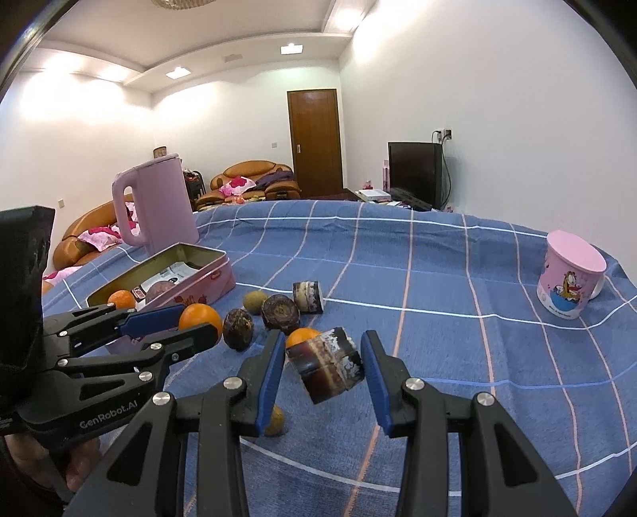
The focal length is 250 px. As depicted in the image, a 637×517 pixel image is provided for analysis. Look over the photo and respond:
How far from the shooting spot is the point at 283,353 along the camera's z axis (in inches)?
4.28

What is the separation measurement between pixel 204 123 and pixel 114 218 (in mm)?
2429

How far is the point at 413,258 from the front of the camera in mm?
346

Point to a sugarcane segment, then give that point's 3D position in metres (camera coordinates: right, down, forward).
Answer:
[325, 365], at (0.002, 0.042, 0.106)

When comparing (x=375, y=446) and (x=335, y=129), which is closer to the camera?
(x=375, y=446)

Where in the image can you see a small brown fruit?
(275, 422)

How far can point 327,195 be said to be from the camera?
4.487m

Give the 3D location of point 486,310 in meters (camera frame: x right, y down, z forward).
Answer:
(0.188, 0.042, 0.230)

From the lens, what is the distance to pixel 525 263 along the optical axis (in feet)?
0.906

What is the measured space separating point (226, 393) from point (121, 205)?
495 mm

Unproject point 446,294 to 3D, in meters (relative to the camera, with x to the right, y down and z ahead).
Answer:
(0.152, 0.025, 0.271)

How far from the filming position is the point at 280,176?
3.444m

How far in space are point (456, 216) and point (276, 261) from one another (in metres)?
0.305

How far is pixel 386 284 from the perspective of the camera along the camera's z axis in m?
0.301

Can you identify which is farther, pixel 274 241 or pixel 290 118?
pixel 290 118

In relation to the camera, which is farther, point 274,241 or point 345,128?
point 345,128

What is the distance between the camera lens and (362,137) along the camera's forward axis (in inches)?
120.60

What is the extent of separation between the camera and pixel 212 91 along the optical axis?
3.149 meters

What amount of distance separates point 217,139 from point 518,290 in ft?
15.211
